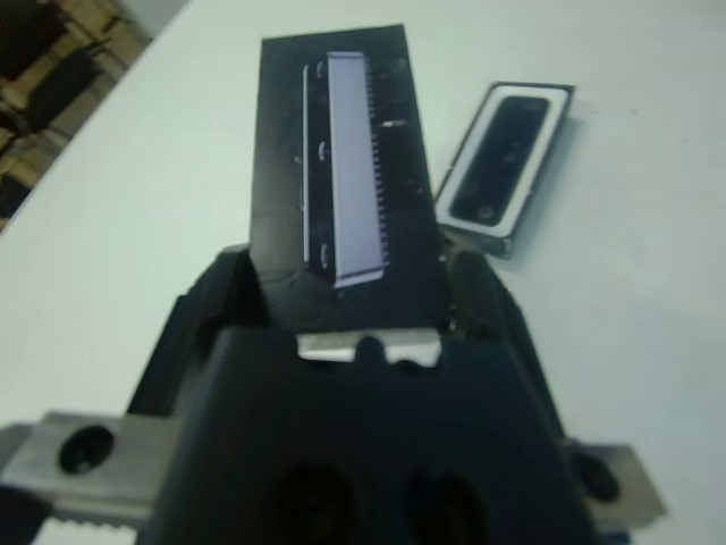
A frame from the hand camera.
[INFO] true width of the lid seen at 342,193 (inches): 2
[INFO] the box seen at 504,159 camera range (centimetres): 19
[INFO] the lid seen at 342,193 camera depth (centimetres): 10
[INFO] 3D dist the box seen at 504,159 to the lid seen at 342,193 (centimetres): 13
